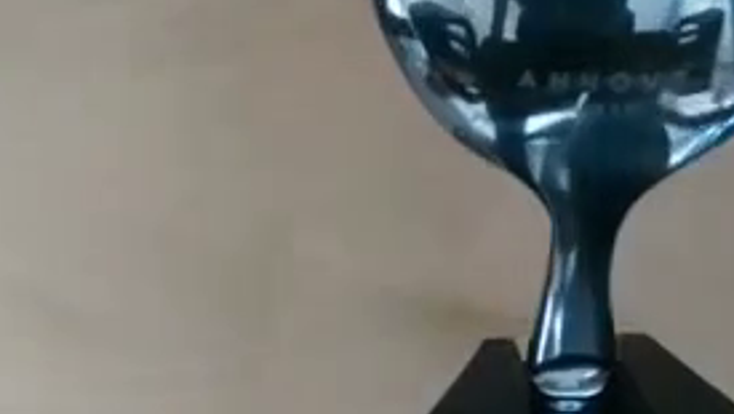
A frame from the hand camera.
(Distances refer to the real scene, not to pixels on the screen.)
measured distance pixel column 172, row 348 to pixel column 641, row 401:
4 in.
camera distance pixel column 172, row 348 minus pixel column 641, row 401:
4 in.
true distance pixel column 4, row 353 to pixel column 727, row 180:
6 in.
pixel column 727, row 180 camera depth:
6 in.
estimated depth of pixel column 193, row 129:
6 in.
